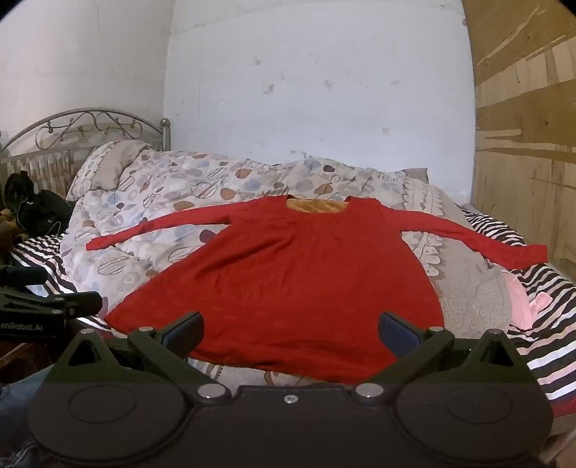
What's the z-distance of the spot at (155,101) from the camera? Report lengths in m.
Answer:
It's roughly 1.80 m from the lens.
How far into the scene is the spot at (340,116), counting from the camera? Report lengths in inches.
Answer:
Depth: 63 in.
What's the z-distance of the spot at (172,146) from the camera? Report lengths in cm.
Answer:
I'd say 204 cm.
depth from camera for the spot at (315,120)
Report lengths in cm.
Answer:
It's roughly 164 cm from the lens.
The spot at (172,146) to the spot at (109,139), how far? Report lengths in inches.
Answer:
Estimated: 25 in.
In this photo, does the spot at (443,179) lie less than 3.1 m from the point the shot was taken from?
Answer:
yes
